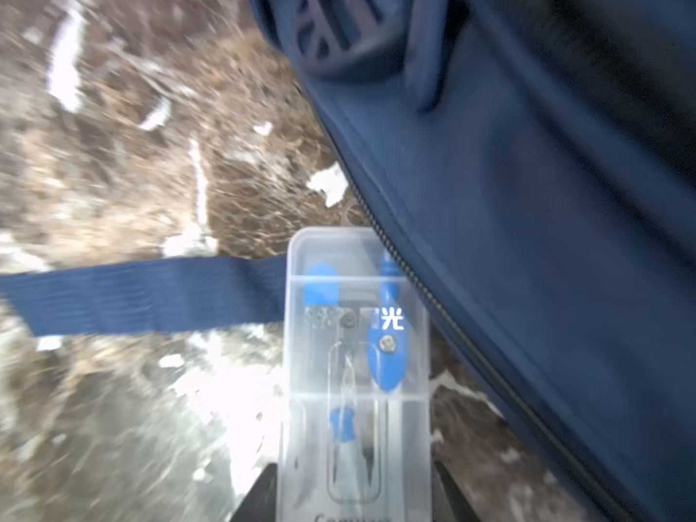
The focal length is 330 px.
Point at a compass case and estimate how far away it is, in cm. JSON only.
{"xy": [354, 382], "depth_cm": 9.1}
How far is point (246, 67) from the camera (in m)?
0.14
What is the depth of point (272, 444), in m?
0.12
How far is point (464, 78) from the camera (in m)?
0.07
